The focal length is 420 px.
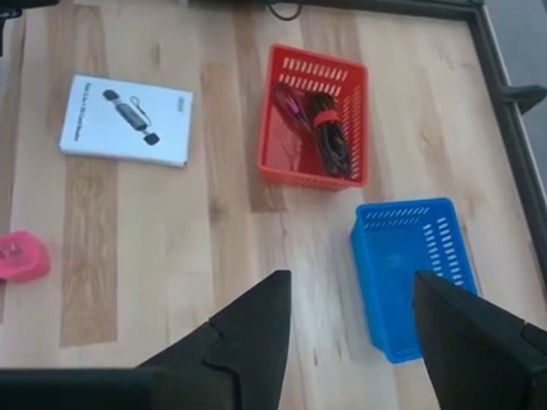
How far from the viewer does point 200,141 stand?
1.536 ft

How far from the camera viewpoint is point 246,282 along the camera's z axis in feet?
1.39

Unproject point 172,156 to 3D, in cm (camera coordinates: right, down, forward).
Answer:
(-10.3, -4.9, 44.1)

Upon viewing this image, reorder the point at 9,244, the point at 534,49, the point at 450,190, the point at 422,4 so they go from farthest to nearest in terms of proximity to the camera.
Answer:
the point at 534,49
the point at 422,4
the point at 450,190
the point at 9,244

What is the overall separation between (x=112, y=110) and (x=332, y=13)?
321 millimetres

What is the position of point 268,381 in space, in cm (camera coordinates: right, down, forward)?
(-0.1, 3.4, 7.9)

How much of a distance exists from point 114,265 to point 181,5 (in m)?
0.33

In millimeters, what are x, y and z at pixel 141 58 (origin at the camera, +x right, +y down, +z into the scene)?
(-148, -166, 489)

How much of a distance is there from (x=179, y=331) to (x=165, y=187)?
0.15 metres

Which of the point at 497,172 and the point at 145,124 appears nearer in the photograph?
the point at 145,124

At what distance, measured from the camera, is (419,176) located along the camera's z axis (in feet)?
1.66

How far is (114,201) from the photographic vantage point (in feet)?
1.41

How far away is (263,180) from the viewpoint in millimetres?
466

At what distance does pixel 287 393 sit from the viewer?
0.40 meters

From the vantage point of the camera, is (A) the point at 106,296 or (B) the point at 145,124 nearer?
(A) the point at 106,296

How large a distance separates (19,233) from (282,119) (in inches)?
11.18

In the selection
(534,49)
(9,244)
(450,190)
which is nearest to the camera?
(9,244)

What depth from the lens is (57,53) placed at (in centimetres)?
47.2

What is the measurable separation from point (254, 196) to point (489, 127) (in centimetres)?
35.1

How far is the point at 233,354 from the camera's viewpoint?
63 mm

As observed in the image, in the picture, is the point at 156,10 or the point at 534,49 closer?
the point at 156,10

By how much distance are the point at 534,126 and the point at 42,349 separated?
193.9 centimetres

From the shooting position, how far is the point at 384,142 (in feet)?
1.68
